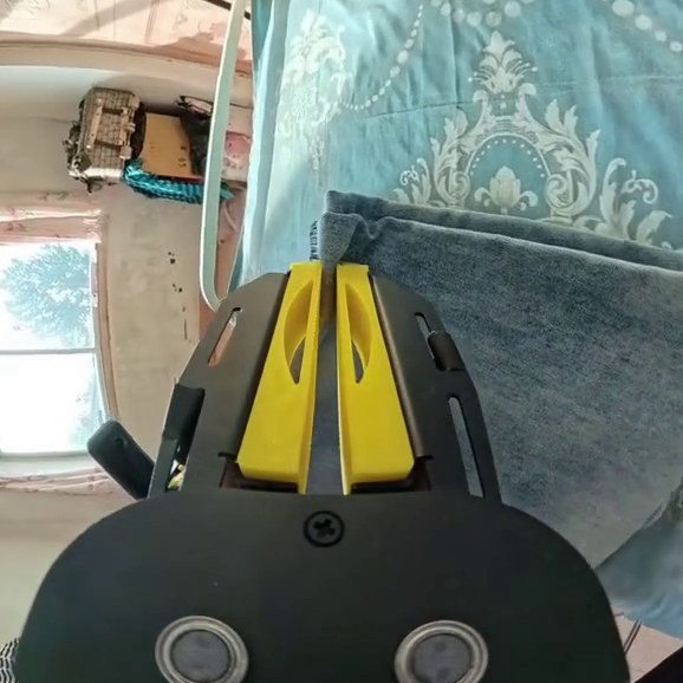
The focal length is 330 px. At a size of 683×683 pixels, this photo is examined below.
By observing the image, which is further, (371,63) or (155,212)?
(155,212)

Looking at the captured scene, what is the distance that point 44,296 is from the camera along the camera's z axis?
8.116 ft

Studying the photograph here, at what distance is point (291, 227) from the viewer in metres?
0.66

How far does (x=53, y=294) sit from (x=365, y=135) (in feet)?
11.72

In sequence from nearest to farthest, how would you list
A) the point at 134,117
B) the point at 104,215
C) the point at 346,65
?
the point at 346,65, the point at 134,117, the point at 104,215

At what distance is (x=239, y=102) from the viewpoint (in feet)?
6.13

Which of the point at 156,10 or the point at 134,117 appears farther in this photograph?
the point at 134,117

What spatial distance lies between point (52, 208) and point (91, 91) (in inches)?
49.12

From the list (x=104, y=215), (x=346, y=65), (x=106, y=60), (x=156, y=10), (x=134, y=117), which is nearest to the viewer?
(x=346, y=65)

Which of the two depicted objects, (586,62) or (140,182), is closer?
(586,62)

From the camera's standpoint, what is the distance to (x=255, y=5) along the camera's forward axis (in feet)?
1.98

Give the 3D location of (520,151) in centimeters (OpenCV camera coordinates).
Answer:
(19.1, -18.6, 27.6)

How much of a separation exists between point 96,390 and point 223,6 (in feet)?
12.64

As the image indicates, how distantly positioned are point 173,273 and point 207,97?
1852 millimetres

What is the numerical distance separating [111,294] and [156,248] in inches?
25.69

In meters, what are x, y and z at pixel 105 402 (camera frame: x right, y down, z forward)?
(-2.556, 0.784, 3.102)

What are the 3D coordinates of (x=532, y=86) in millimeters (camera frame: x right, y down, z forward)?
(206, -250, 241)

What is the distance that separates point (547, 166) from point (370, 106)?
0.30 meters

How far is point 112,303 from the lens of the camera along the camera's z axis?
2794mm

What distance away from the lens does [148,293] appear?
2990 millimetres

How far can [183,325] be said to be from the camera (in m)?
3.36

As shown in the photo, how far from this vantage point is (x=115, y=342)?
2941mm

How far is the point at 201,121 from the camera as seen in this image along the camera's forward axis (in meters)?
1.91
